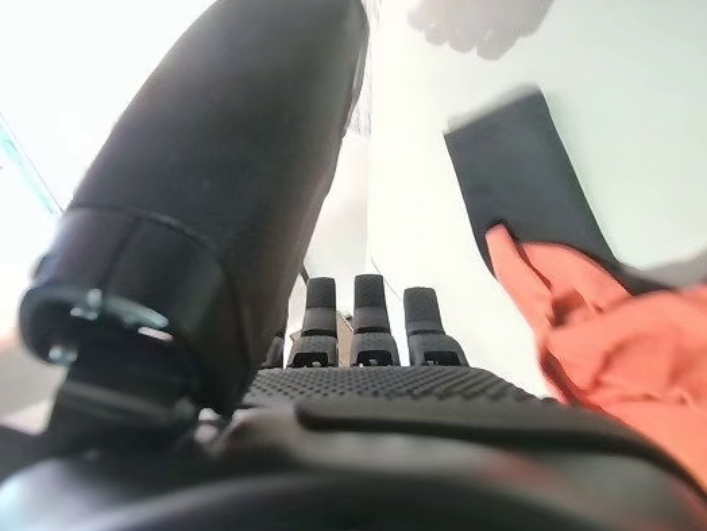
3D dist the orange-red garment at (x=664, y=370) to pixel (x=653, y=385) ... 0.5 in.
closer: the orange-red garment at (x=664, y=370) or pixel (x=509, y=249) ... The orange-red garment at (x=664, y=370).
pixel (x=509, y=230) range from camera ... 15.9 in.
